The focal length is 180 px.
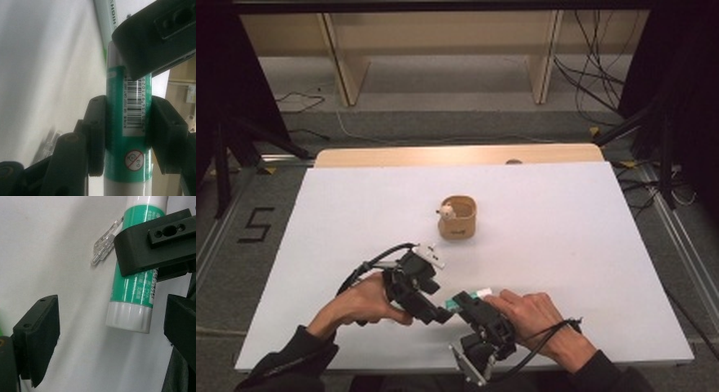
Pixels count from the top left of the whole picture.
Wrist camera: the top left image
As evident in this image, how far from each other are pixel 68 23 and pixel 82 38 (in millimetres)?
22

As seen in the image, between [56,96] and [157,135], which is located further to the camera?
[56,96]

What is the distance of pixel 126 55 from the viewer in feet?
0.196

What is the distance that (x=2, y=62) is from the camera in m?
0.110

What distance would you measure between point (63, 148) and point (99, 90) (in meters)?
0.148

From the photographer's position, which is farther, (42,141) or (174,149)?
(42,141)

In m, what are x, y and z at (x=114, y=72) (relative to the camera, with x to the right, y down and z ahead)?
(0.008, -0.011, 0.078)

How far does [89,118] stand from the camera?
0.232ft

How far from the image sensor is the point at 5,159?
0.119 m

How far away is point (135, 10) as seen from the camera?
0.861 ft

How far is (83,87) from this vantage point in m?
0.180

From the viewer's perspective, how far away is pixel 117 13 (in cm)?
21.9

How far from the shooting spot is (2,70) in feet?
0.365

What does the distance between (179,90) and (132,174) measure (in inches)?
65.63

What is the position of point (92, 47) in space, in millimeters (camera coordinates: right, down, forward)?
(-5, -52, 184)

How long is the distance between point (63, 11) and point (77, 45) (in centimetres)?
3.0

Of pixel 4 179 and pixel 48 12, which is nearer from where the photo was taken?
pixel 4 179
